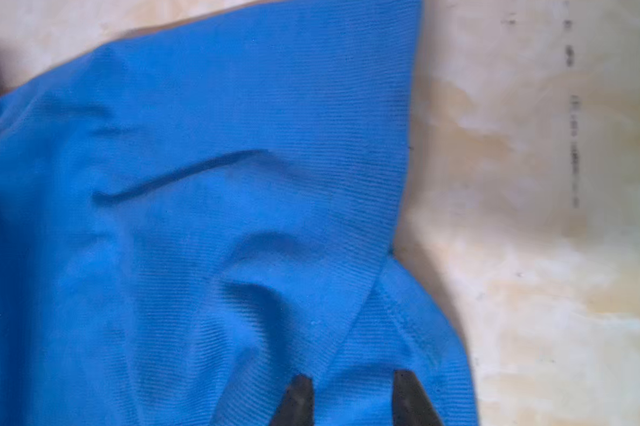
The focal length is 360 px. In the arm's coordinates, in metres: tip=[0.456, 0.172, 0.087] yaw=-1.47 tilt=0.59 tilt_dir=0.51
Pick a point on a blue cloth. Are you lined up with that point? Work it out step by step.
Blue cloth: pixel (109, 248)
Going straight down, the gripper lands at: (387, 328)
Gap right in the picture ≈ -0.153 m
Gap up in the picture ≈ 0.032 m
Picture right, in the arm's axes = (cos(yaw), sin(yaw)) = (cos(-1.47), sin(-1.47)) = (0.101, -0.995)
Picture up, in the arm's axes = (-sin(yaw), cos(yaw)) = (0.995, 0.101)
Move = gap right · picture right + gap up · picture up = -0.153 · (0.101, -0.995) + 0.032 · (0.995, 0.101) = (0.016, 0.155) m
Target = tip + move = (0.456, 0.172) + (0.016, 0.155) = (0.472, 0.327) m
Distance to move = √(0.016² + 0.155²) = 0.156 m
Lined up (within 0.02 m)? 0.156 ≥ 0.02, so no
